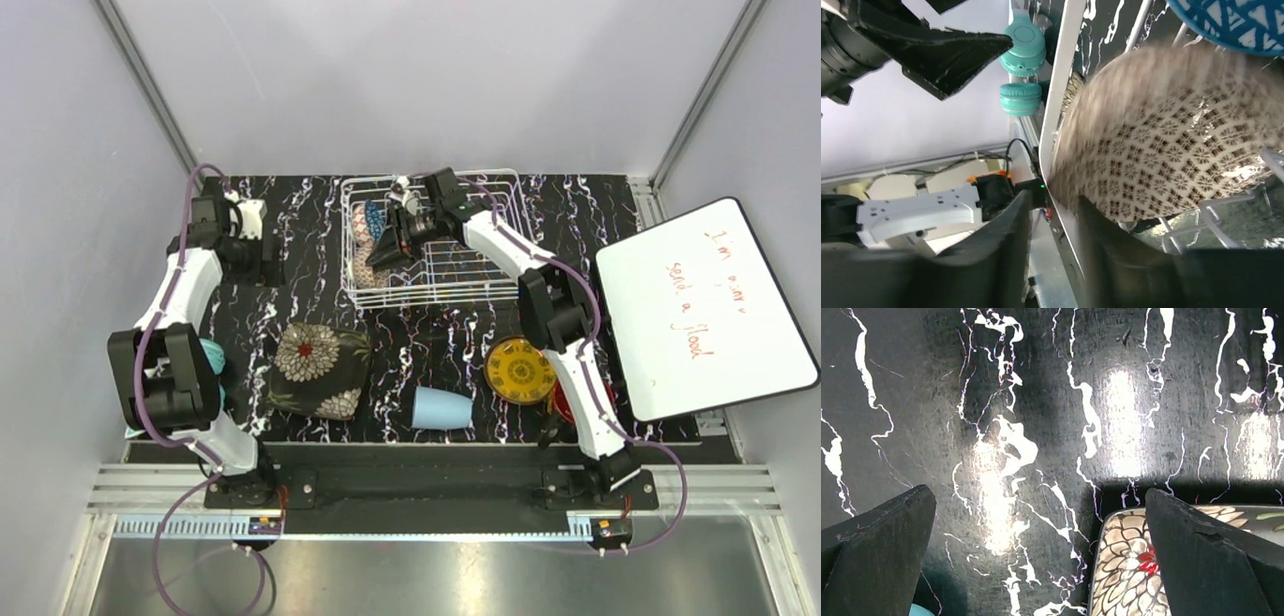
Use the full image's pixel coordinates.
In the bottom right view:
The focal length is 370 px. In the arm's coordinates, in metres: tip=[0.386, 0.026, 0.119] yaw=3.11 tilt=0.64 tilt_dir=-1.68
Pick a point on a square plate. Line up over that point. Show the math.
Square plate: at (1137, 585)
Where the gripper would land: (1033, 440)
Offset right in the picture ≈ 0.080 m
Offset up in the picture ≈ -0.113 m
Picture right, in the arm's axes = (cos(yaw), sin(yaw)) = (cos(3.11), sin(3.11)) = (-1.000, 0.032)
Picture up, in the arm's axes = (-sin(yaw), cos(yaw)) = (-0.032, -1.000)
Move = offset right × picture right + offset up × picture up = 0.080 × (-1.000, 0.032) + (-0.113) × (-0.032, -1.000) = (-0.076, 0.116) m
Target = tip + move = (0.386, 0.026) + (-0.076, 0.116) = (0.310, 0.142) m
Distance to move = √((-0.076)² + 0.116²) = 0.139 m
Lined up before the move (within 0.02 m)? 0.139 ≥ 0.02, so no
